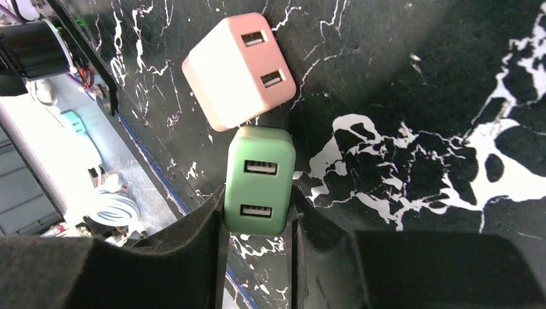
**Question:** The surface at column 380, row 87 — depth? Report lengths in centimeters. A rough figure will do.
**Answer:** 10 centimeters.

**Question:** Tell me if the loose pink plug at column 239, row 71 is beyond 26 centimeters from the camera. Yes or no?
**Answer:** No.

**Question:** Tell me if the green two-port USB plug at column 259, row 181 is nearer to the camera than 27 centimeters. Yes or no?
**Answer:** Yes.

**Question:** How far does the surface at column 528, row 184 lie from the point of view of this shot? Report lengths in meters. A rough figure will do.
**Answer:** 0.08 meters.

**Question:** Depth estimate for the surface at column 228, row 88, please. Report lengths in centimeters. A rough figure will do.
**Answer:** 12 centimeters.

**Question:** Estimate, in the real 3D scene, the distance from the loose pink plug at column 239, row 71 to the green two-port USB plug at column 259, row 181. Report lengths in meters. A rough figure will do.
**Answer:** 0.05 meters.

